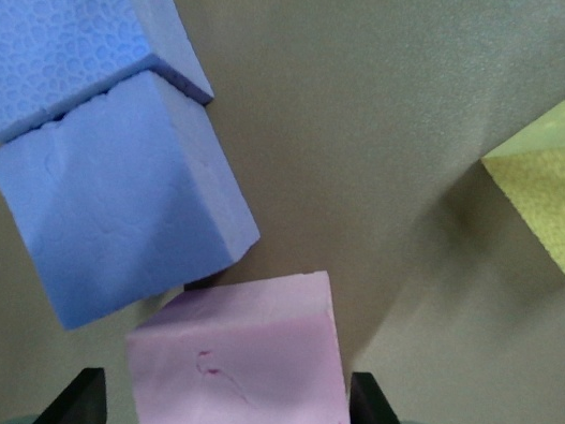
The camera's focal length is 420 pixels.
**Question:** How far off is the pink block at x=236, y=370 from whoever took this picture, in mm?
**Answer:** about 119 millimetres

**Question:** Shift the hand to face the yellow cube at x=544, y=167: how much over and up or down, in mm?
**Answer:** right: 92 millimetres, then up: 85 millimetres

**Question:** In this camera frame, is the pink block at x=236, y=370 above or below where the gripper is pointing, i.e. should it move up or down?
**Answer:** up

